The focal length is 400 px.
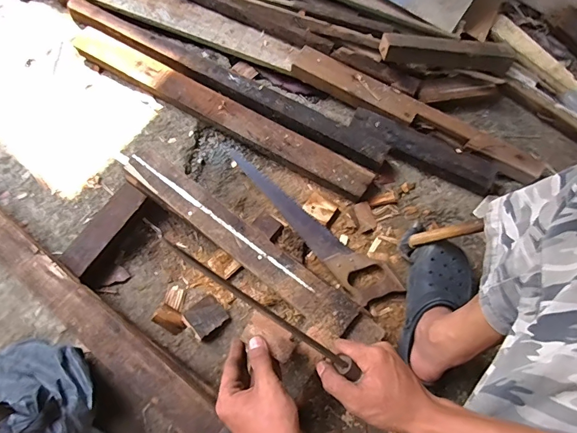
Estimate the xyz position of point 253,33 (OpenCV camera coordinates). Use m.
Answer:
(-0.081, -0.429, 0.941)

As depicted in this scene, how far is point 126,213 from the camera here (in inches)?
30.85

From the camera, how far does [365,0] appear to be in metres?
0.917

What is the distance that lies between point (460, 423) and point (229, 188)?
636 mm

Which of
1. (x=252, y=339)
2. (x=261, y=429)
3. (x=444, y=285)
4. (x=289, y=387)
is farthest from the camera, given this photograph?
(x=444, y=285)

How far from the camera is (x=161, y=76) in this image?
88.3 cm

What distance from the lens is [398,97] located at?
86.0cm

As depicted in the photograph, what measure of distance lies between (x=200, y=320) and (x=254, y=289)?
12.1 centimetres

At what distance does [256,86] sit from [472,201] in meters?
0.519

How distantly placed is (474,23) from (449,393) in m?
0.795

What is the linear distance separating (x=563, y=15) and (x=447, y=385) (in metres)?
0.851

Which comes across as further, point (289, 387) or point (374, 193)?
point (374, 193)

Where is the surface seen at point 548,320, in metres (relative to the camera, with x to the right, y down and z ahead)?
(0.261, 0.104, 0.402)

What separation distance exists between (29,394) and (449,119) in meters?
0.917

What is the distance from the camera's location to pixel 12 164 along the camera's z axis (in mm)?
866

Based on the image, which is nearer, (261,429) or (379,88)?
(261,429)

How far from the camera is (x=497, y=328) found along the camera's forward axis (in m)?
0.542

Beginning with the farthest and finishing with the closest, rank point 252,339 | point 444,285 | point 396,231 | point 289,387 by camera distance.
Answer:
point 396,231, point 444,285, point 289,387, point 252,339

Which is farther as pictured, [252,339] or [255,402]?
[252,339]

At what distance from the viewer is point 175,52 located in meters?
0.887

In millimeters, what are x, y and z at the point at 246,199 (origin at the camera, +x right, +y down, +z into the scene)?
(-90, -36, 867)

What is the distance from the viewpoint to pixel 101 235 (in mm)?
775

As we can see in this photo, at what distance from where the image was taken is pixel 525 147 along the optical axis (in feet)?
2.878
